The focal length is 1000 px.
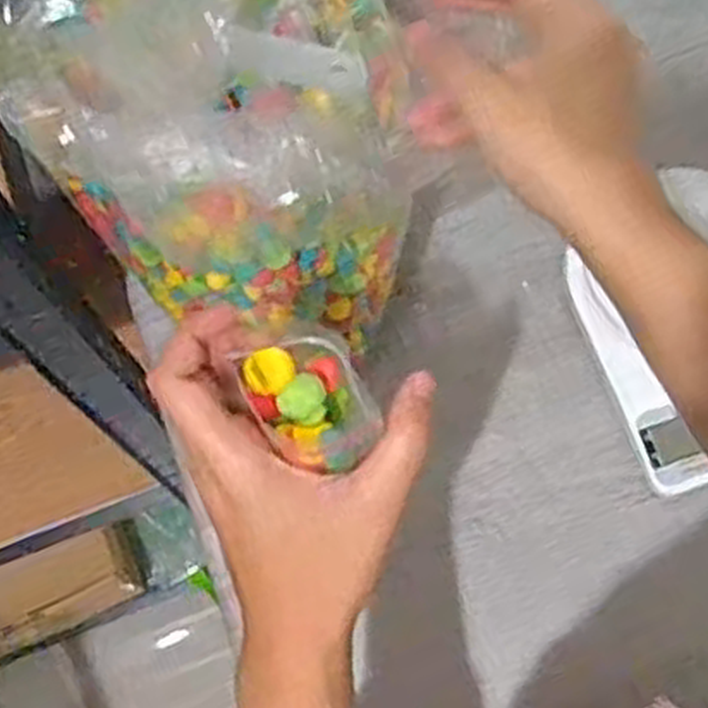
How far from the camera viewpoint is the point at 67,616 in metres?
1.23

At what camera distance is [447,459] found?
1.913 feet

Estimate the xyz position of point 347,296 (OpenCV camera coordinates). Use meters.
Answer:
(-0.002, -0.029, 0.523)

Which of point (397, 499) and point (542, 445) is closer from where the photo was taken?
point (397, 499)

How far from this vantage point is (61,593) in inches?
48.26

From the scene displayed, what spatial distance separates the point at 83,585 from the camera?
1239mm

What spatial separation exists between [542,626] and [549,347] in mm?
166

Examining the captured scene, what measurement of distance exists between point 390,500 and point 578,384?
27.0 centimetres

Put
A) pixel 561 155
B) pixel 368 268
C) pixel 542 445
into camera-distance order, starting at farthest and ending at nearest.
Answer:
pixel 542 445
pixel 368 268
pixel 561 155

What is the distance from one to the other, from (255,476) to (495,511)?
25.6cm

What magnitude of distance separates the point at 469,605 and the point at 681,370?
0.25 meters

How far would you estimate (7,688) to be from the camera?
135.1cm

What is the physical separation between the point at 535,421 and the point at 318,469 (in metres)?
0.27

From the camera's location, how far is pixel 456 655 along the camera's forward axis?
1.749 feet

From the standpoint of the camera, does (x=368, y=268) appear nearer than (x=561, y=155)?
No

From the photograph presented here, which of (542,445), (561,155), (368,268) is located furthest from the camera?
(542,445)

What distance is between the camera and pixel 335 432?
34.4cm

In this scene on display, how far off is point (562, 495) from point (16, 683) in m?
1.05

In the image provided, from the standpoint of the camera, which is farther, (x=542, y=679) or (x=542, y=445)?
(x=542, y=445)

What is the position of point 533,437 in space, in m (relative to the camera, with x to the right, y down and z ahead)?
(0.107, 0.050, 0.579)

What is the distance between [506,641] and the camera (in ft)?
1.73

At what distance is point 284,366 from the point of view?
35.1cm

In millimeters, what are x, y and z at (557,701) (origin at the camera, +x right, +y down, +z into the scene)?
(109, 185, 515)
